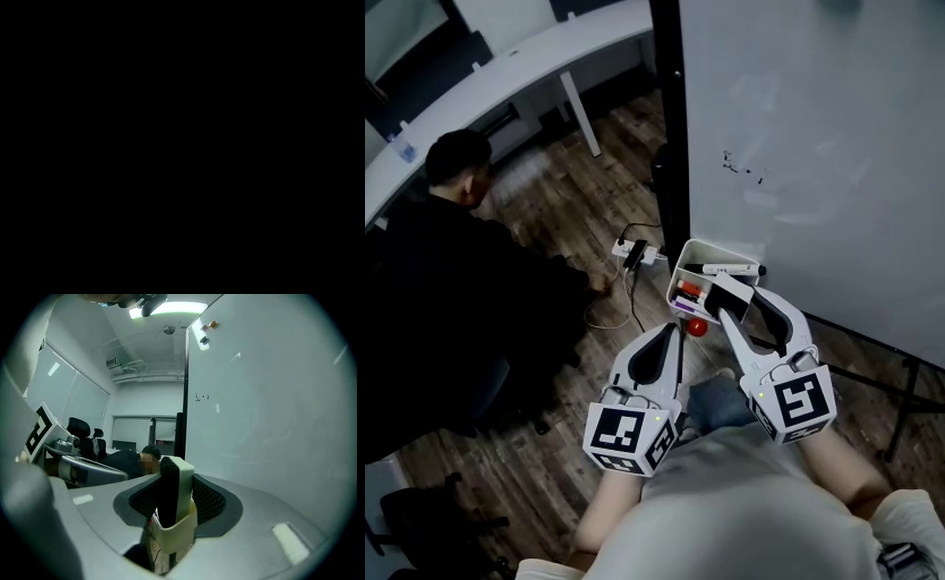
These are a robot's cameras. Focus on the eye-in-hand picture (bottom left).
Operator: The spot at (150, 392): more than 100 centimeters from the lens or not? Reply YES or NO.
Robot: YES
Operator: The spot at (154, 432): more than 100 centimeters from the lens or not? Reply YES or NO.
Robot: YES
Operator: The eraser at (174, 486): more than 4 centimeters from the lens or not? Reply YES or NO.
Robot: YES
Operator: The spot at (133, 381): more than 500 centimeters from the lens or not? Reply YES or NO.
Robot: NO
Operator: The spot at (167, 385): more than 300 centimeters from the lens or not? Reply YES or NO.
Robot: NO
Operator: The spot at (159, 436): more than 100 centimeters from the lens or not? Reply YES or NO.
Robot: YES
